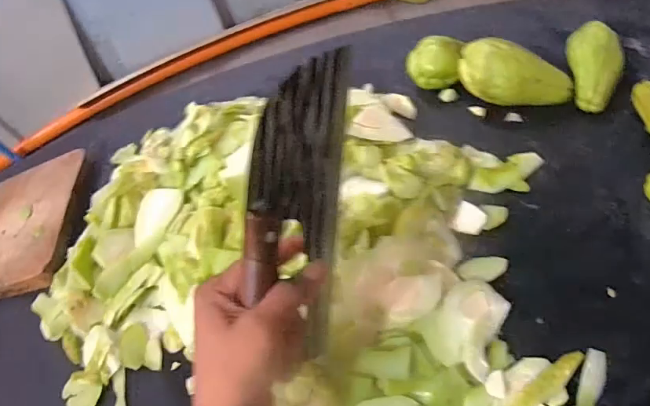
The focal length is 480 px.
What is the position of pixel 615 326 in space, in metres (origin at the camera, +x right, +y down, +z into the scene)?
(0.258, 0.109, 0.368)

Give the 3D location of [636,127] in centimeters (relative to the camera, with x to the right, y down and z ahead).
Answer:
(39.4, -10.9, 52.7)

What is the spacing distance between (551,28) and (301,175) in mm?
620

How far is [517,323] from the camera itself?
38.4 cm

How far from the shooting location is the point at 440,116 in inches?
23.31

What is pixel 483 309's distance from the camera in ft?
1.262

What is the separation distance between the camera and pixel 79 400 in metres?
0.445

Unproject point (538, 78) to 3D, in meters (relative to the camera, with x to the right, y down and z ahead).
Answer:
(0.246, -0.154, 0.520)

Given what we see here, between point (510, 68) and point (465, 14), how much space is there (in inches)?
11.10

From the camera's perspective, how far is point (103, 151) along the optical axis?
738mm

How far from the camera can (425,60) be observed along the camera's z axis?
588 mm

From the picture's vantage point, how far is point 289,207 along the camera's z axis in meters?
0.317

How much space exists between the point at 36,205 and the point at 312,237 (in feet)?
1.785

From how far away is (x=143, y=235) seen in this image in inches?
21.01

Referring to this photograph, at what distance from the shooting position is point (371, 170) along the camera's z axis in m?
0.494
